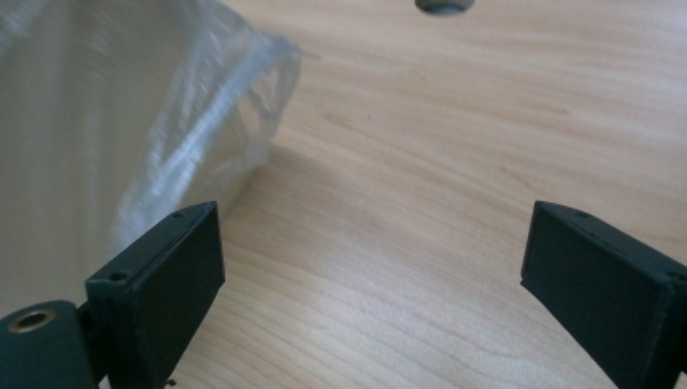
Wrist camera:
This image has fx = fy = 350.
Pixel (x=490, y=44) and pixel (x=650, y=337): which one is nearer to the camera?
pixel (x=650, y=337)
how much further back is pixel (x=524, y=83) compared to pixel (x=441, y=305)
Use millimeters. Just the number.
68
Estimate depth: pixel (x=342, y=230). Use millimeters. Just the number.
194
how far behind pixel (x=571, y=235), depth-wise, is pixel (x=295, y=373)? Use millimeters. Just the number.
80
